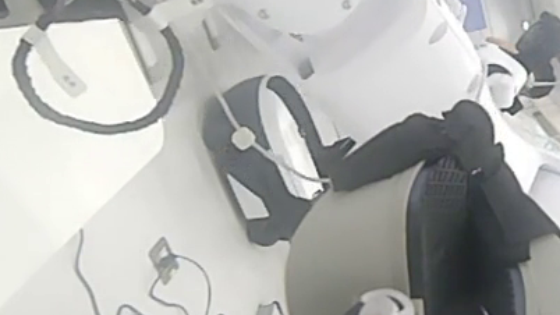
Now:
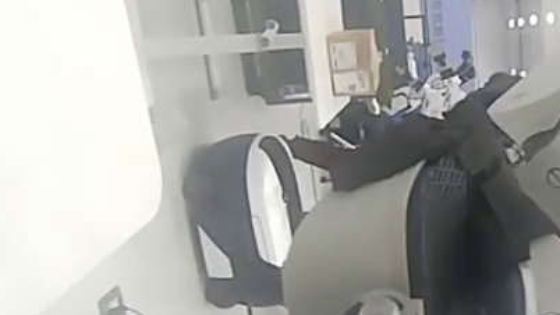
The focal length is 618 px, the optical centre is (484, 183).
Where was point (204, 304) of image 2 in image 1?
[247, 244]
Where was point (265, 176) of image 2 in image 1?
[279, 115]
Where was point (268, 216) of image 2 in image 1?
[289, 153]
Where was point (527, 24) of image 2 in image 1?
out of view
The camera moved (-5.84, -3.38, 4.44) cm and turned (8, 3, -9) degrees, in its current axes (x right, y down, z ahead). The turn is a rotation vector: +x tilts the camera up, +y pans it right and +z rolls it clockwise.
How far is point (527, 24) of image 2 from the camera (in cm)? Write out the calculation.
Match in image 1: out of view, so can't triangulate
Depth ≈ 740.3 cm
